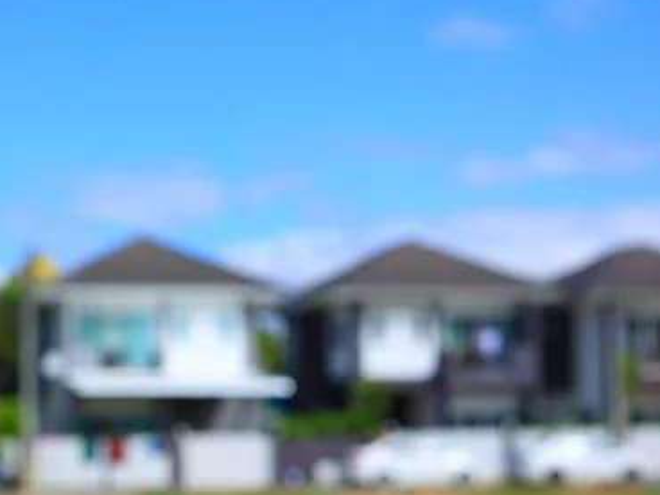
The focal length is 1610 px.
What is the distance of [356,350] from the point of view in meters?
52.1

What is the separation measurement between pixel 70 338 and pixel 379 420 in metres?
10.2

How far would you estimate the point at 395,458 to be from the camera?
136 feet

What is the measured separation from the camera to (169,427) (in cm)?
4995

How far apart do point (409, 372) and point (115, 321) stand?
380 inches

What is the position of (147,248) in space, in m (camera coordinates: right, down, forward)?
(-5.93, 0.03, 52.46)

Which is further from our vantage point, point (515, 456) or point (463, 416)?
point (463, 416)

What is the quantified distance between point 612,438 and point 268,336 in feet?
92.6

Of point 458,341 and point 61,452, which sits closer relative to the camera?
point 61,452

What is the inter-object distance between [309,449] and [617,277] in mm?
15271

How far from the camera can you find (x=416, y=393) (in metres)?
53.1

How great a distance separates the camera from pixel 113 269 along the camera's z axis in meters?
51.1

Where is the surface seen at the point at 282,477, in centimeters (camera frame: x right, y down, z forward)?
(-128, 621, 4347)

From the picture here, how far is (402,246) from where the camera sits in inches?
2172

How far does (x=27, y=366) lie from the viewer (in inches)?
1787

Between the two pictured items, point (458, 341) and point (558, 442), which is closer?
point (558, 442)

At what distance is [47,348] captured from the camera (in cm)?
5248

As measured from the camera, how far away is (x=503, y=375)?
52089mm

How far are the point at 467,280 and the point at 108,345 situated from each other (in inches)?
469

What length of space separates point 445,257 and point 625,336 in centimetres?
645

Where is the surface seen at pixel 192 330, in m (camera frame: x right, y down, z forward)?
(-4.32, 2.63, 50.70)
